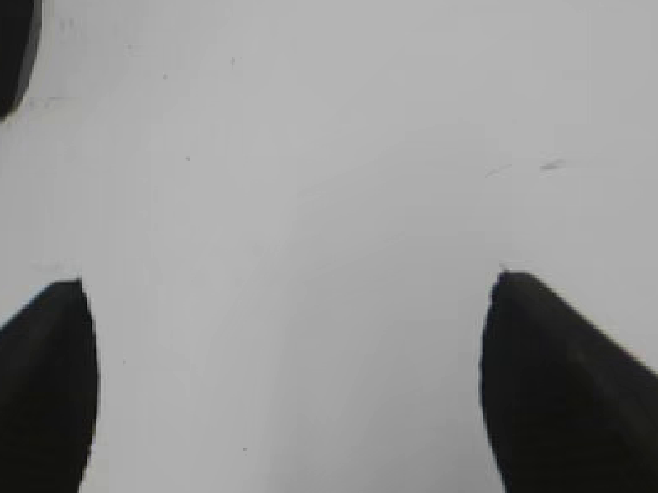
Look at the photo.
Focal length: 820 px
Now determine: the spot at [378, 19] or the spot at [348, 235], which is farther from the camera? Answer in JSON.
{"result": "spot at [378, 19]"}
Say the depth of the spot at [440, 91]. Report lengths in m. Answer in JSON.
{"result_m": 0.381}
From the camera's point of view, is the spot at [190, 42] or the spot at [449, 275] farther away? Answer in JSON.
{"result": "spot at [190, 42]"}
